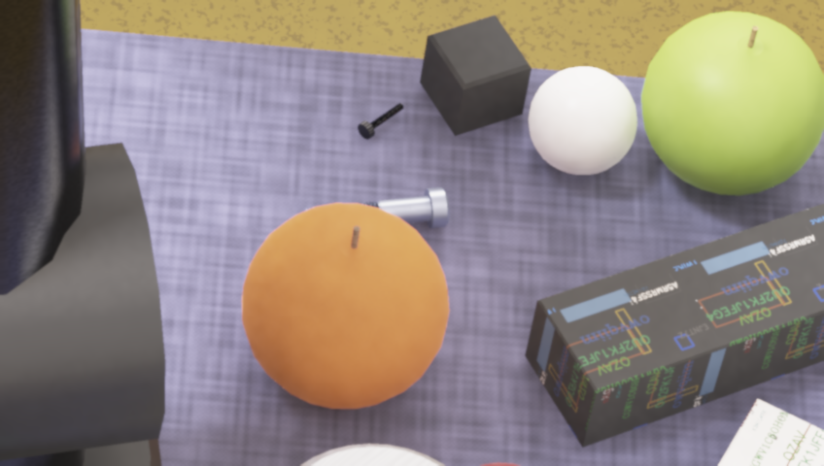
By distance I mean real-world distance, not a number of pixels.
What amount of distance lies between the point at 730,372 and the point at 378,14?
0.982 meters

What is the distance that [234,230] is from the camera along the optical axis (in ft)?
4.043

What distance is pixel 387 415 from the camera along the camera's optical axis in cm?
118.5

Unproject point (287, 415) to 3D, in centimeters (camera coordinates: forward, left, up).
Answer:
(118.0, 4.6, -6.7)

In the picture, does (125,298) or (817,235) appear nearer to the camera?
(125,298)

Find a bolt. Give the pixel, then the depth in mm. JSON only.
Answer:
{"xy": [369, 127], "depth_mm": 1264}

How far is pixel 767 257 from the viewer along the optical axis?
3.954 feet

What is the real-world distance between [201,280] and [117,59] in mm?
116

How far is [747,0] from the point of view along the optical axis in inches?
86.20

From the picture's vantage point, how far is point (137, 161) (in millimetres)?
1249

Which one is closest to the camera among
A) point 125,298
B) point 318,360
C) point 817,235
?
point 125,298

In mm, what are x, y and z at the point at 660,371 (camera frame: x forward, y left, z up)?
(1167, -90, -50)

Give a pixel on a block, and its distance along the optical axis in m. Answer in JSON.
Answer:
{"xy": [475, 75], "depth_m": 1.255}

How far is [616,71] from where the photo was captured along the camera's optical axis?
84.06 inches

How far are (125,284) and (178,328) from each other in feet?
0.627

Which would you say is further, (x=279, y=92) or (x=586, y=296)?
(x=279, y=92)

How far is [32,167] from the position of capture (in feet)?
3.226

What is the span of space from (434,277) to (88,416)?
178 millimetres

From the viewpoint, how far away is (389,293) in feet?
3.734
